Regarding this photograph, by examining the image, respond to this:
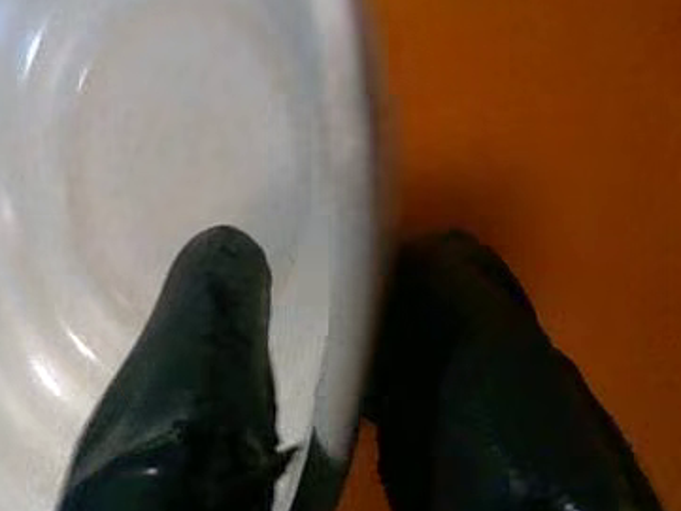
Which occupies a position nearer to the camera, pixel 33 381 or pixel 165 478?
pixel 165 478

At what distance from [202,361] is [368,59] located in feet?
0.100

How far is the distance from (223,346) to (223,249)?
19 mm

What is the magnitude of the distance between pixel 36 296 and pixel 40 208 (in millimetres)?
19

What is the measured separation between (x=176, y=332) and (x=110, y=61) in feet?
0.297

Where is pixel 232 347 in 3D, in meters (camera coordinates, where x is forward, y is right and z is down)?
(0.072, -0.010, 0.009)

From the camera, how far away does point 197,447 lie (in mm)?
63

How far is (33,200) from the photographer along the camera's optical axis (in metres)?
0.158

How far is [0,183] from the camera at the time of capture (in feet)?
0.523

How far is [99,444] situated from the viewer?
65mm

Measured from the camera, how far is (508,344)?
2.74 inches

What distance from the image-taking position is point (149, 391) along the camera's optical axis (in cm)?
6.7

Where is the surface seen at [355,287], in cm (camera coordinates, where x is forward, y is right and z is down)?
(6.8, 0.1, 0.3)

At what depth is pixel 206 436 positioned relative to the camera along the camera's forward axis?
0.064m

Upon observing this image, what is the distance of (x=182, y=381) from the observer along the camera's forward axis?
0.221ft

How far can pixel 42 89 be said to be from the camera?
15.3 cm

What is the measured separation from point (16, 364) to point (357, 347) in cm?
11.5

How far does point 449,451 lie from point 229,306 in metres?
0.025

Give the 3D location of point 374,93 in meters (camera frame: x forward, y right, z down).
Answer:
(0.062, 0.003, -0.013)

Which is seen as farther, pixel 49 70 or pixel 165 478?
pixel 49 70
